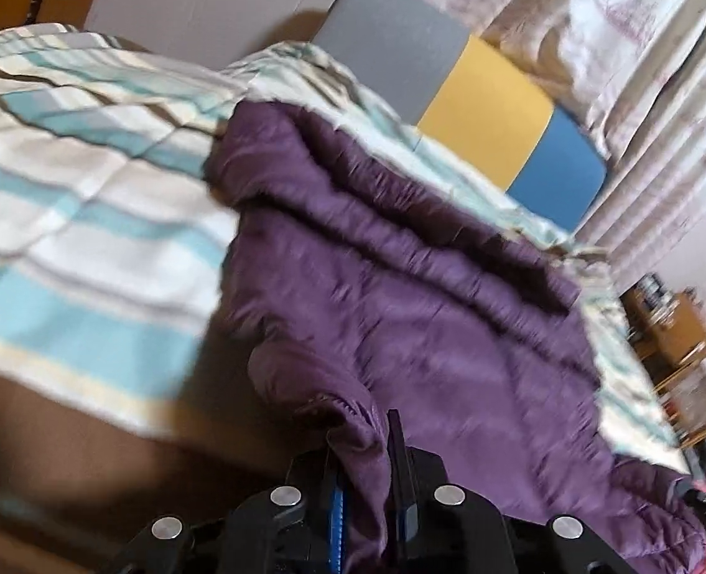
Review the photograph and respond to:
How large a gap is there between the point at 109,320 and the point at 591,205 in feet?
5.289

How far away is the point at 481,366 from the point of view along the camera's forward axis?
0.949ft

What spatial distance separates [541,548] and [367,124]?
33.98 inches

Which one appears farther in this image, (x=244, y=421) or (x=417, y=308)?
(x=417, y=308)

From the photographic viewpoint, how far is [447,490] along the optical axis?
7.6 centimetres

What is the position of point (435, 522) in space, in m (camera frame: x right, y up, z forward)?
(0.018, -0.051, 0.071)

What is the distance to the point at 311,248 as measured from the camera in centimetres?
27.4

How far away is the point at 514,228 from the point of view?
1141mm

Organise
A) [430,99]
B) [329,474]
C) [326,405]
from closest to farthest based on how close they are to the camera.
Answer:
[329,474], [326,405], [430,99]

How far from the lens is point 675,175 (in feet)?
3.869

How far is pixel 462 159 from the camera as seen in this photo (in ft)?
3.643

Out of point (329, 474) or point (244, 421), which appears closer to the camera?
point (329, 474)

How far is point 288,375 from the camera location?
124 mm

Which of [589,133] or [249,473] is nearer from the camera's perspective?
[249,473]

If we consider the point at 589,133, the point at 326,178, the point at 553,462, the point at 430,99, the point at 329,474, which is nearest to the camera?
the point at 329,474

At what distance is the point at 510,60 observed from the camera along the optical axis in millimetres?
1075

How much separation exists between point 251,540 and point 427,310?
254 mm

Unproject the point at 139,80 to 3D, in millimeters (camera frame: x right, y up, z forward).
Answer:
(-260, 259, 370)

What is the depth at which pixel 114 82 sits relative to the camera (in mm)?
345

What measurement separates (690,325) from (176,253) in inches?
99.47

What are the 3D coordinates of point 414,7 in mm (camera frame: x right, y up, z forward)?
(168, 828, 904)

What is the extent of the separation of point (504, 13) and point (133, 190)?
4.366 ft

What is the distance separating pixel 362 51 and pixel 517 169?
0.618 metres
